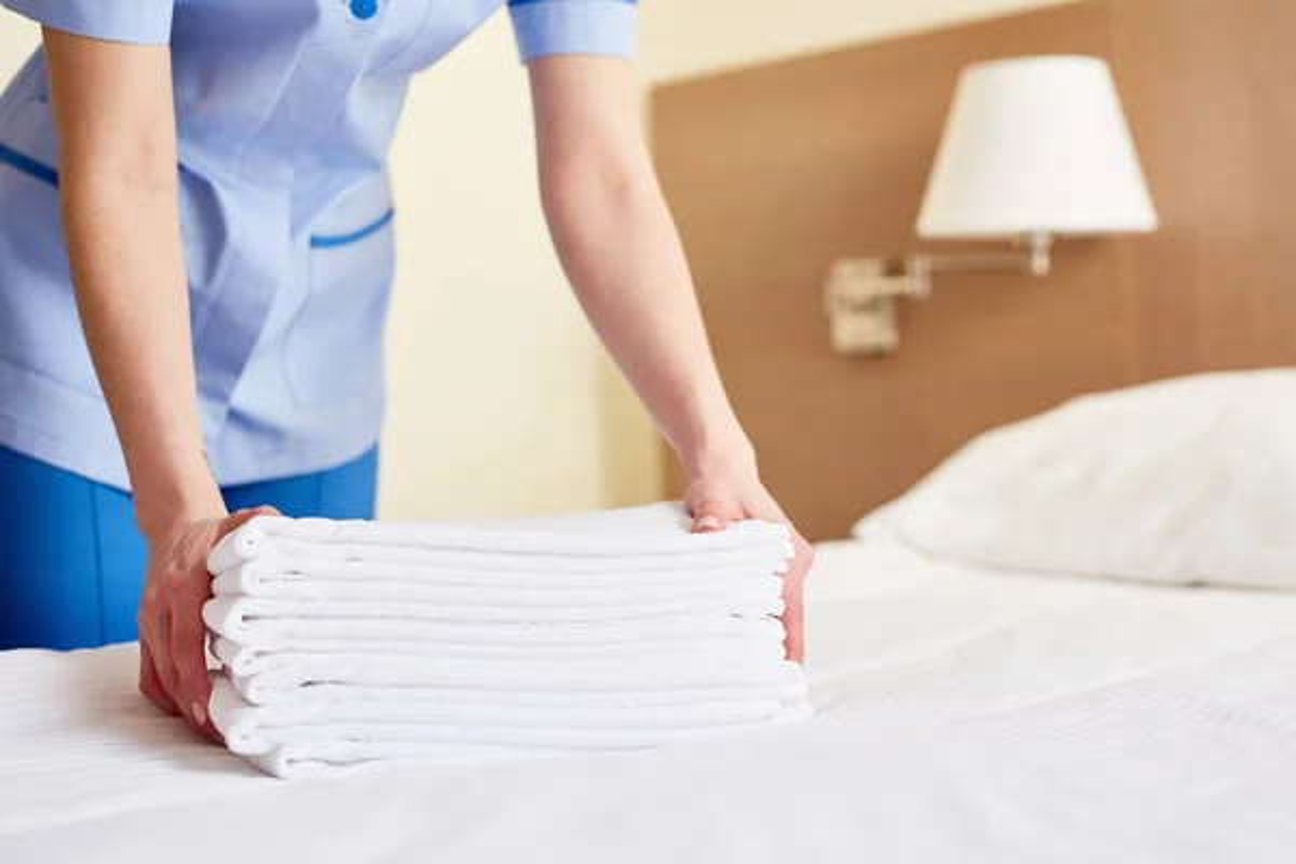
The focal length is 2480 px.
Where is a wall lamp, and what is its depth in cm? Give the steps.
Position in the image: (1007, 186)
Edges: (834, 333), (1115, 91)
Span in the image = √((1115 - 834)² + (333 - 91)²) = 371 px
Physical span ≈ 39.8 cm
Depth = focal length · physical span / span in the image = 2480 · 39.8 / 371 = 266.0 cm
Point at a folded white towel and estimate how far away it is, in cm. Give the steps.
Position in the image: (463, 733)
Edges: (230, 737), (808, 711)
Span in the image = √((808 - 230)² + (737 - 711)²) = 579 px
Physical span ≈ 32.0 cm
Depth = focal length · physical span / span in the image = 2480 · 32.0 / 579 = 137.1 cm
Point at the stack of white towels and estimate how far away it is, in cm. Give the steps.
Position in the image: (493, 638)
Edges: (212, 646), (783, 629)
Span in the image = √((783 - 212)² + (646 - 629)²) = 571 px
Physical span ≈ 31.7 cm
Depth = focal length · physical span / span in the image = 2480 · 31.7 / 571 = 137.7 cm
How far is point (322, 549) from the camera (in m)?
1.342
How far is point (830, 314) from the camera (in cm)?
319.7
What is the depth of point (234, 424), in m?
1.841
